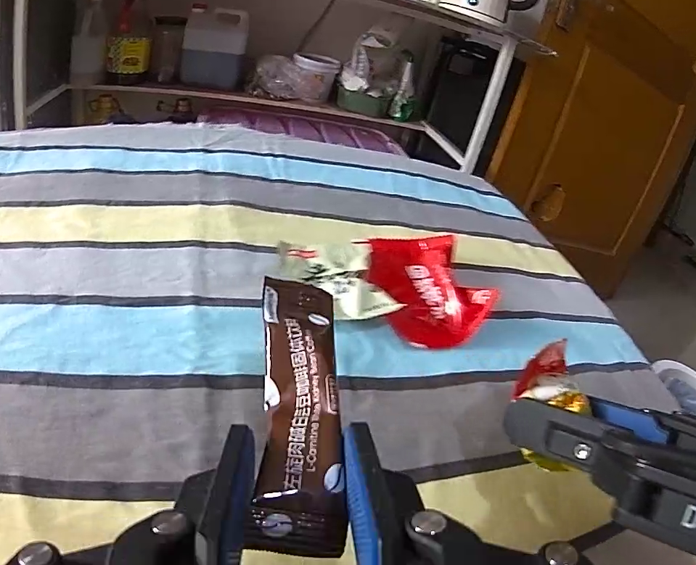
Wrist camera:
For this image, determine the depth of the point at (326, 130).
The camera is 45.6 inches from the point at (326, 130).
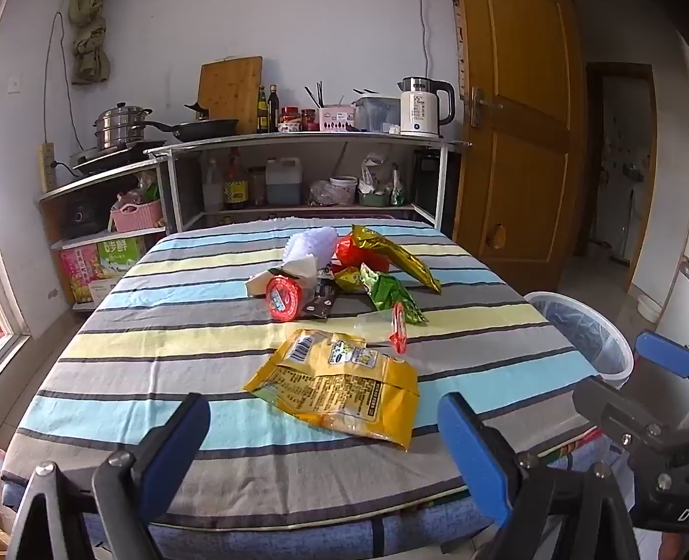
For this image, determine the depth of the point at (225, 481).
The camera is 5.6 inches from the point at (225, 481).
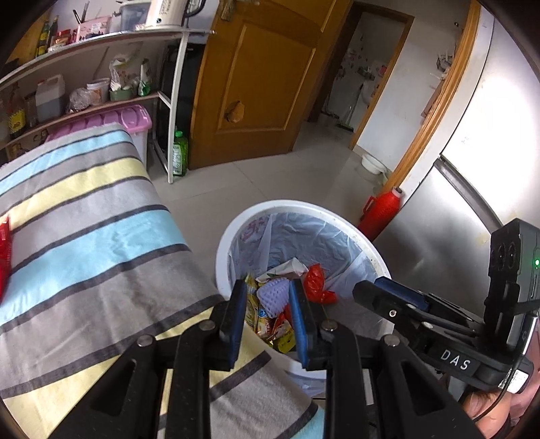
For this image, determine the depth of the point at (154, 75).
The camera is 30.0 inches from the point at (154, 75).
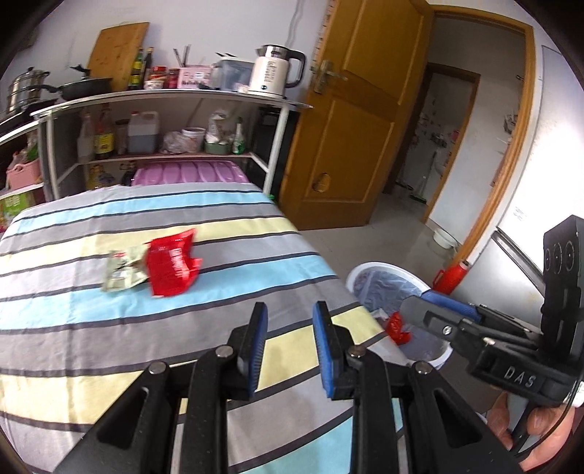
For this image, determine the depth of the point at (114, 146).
The camera is 30.9 inches from the point at (114, 146).
